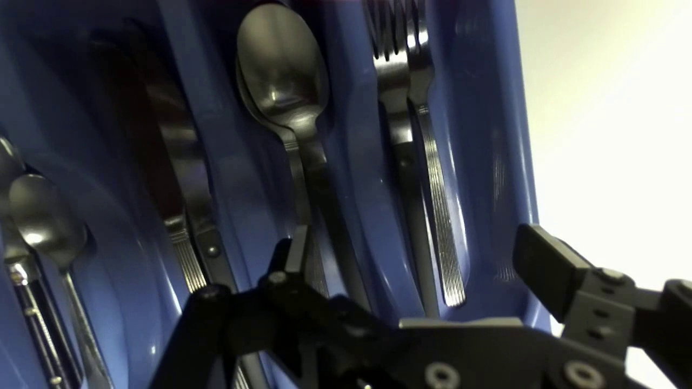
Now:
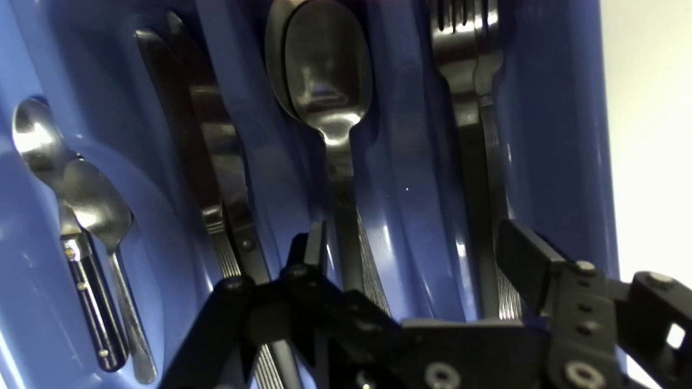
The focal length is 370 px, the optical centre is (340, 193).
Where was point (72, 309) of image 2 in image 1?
[17, 336]
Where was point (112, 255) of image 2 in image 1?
[66, 274]
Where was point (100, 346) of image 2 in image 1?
[52, 373]
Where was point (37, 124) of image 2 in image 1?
out of view
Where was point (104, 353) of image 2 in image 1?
[56, 380]
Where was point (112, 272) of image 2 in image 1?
[65, 292]
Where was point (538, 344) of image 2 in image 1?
on the gripper
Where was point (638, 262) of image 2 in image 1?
hidden
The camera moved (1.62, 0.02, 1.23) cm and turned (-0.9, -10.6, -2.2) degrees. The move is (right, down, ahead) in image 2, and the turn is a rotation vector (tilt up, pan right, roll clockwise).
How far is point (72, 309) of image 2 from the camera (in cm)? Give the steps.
Match in image 1: (17, 336)
Lens distortion: small
Without the rotation = (17, 336) rotated by (0.9, 10.6, 2.2) degrees = (119, 302)
Disparity in x = 119 - 72 = 47 px
Pixels from centre = 119 - 340 = -221 px
Depth = (focal length × move right - pixels from centre × move ahead) / disparity = (370 × 1.62 - (-221) × 1.23) / 47 = (599.4 - (-271.83)) / 47 = 871.23 / 47 = 18.5 cm
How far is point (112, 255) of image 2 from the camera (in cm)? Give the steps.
Match in image 1: (66, 274)
Lens distortion: small
Without the rotation = (66, 274) rotated by (0.9, 10.6, 2.2) degrees = (158, 251)
Disparity in x = 158 - 112 = 46 px
Pixels from centre = 158 - 340 = -182 px
Depth = (focal length × move right - pixels from centre × move ahead) / disparity = (370 × 1.62 - (-182) × 1.23) / 46 = (599.4 - (-223.86)) / 46 = 823.26 / 46 = 17.9 cm
